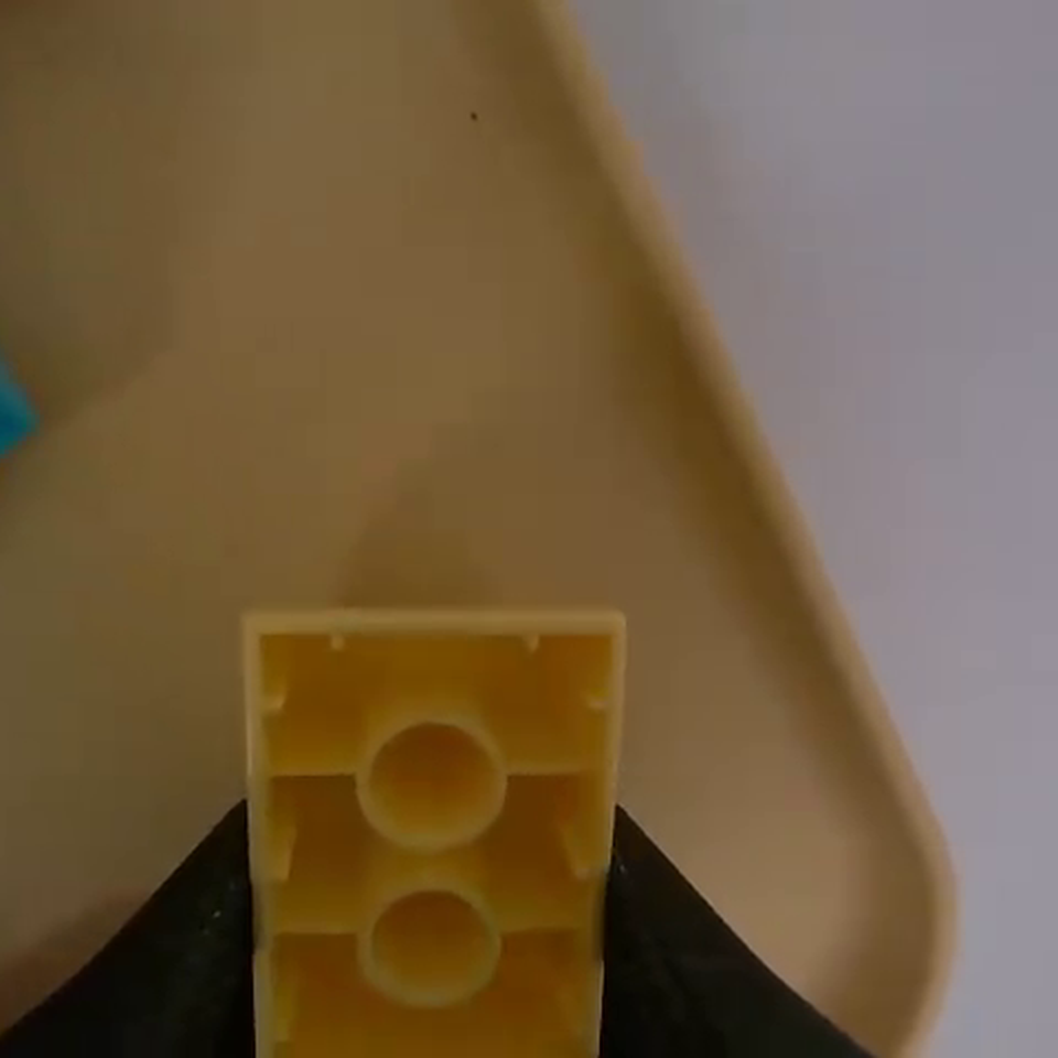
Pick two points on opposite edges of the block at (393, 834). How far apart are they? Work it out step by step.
True size ≈ 3.2 cm
Edges: (250, 834), (609, 834)
Size in pixels = 609 - 250 = 359 px
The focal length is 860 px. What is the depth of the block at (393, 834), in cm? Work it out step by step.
Depth = focal length * true size / size in pixels = 860 * 3.2 / 359 = 7.7 cm
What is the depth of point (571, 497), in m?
0.093
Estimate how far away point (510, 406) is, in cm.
9.0
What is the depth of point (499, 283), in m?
0.088
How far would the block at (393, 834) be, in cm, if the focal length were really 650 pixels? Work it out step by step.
Depth = focal length * true size / size in pixels = 650 * 3.2 / 359 = 5.8 cm
